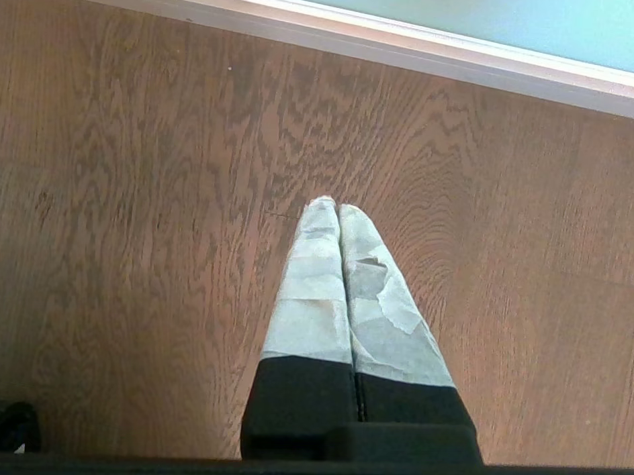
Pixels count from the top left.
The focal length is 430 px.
point x=489, y=43 observed depth	0.47 meters
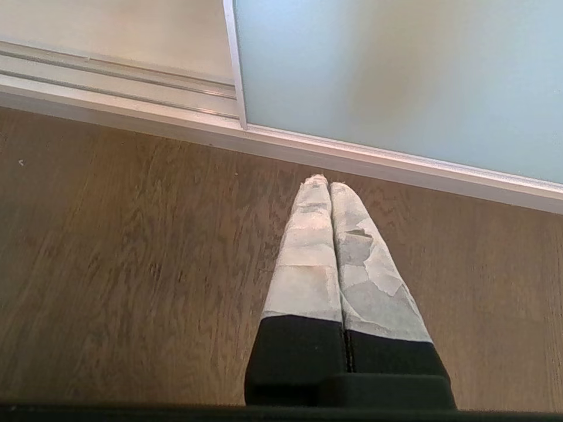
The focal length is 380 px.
point x=10, y=241 observed depth	0.66 meters
